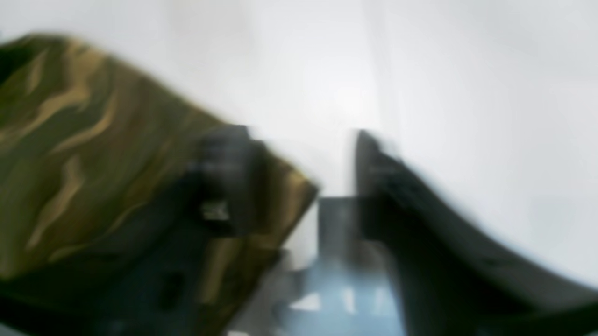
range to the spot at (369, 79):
4.5 in
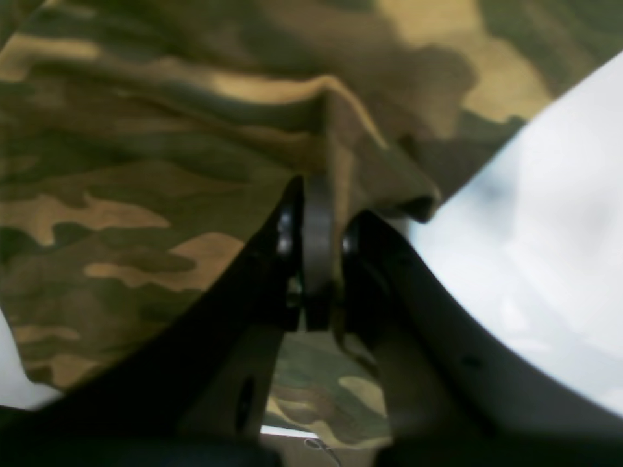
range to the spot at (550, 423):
1.8 in
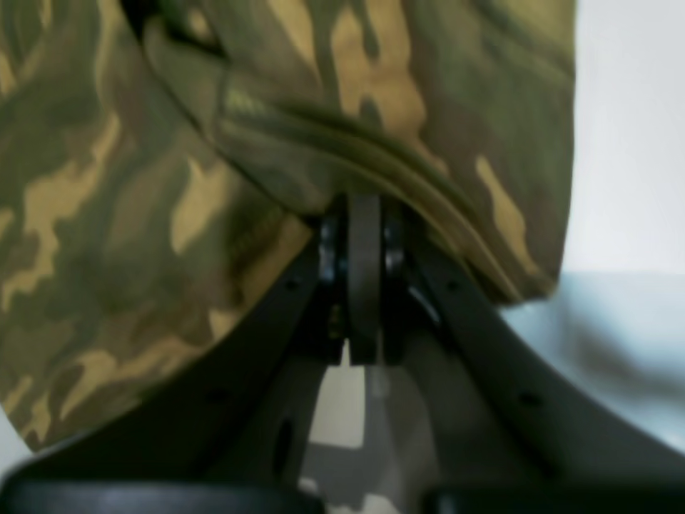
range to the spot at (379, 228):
3.8 in
